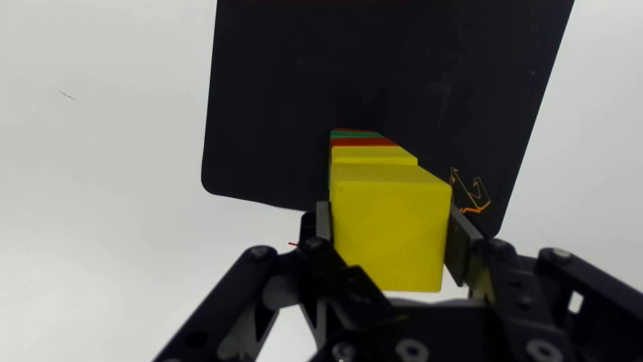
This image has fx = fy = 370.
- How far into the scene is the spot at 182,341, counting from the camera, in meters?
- I'd estimate 0.085 meters.
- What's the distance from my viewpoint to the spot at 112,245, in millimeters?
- It's roughly 460 millimeters from the lens.
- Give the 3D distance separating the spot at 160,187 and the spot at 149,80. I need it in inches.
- The distance is about 4.9 inches.
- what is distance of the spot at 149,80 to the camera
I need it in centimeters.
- The camera is 41.1 centimeters from the spot at 149,80.
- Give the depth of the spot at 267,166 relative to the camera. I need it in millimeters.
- Approximately 427 millimeters.
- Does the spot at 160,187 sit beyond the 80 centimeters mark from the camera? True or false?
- False
